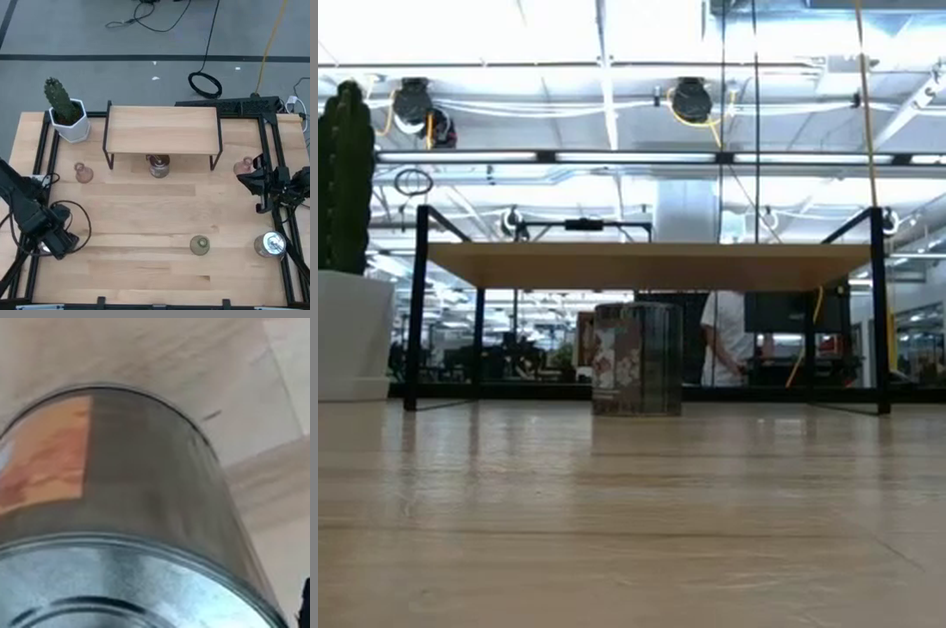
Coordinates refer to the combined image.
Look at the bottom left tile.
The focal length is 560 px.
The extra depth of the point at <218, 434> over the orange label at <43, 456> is 6.2 centimeters.
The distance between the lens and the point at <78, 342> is 17.1 centimeters.
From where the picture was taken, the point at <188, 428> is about 16.9 centimeters away.
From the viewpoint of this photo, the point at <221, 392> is 17.9 centimeters away.
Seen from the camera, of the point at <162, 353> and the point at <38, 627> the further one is the point at <162, 353>.
